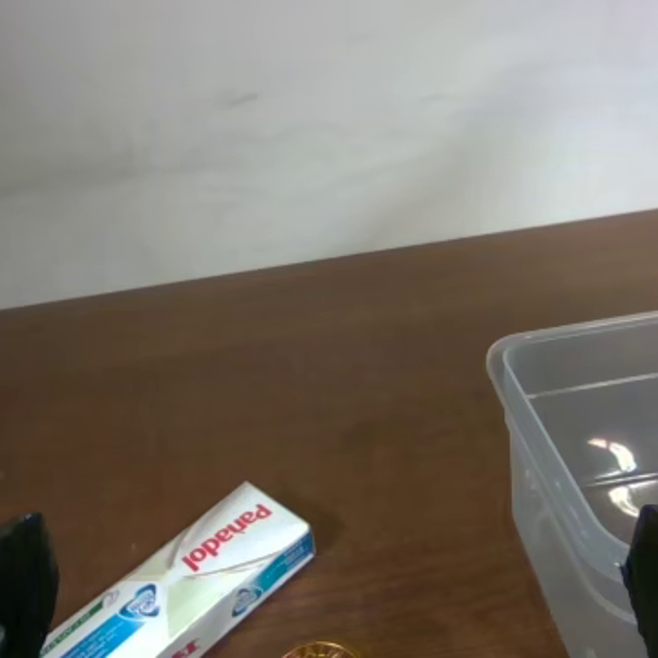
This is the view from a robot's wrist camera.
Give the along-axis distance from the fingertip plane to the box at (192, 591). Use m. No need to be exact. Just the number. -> 0.11
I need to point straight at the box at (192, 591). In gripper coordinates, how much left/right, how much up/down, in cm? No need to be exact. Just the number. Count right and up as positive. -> [-7, -14]
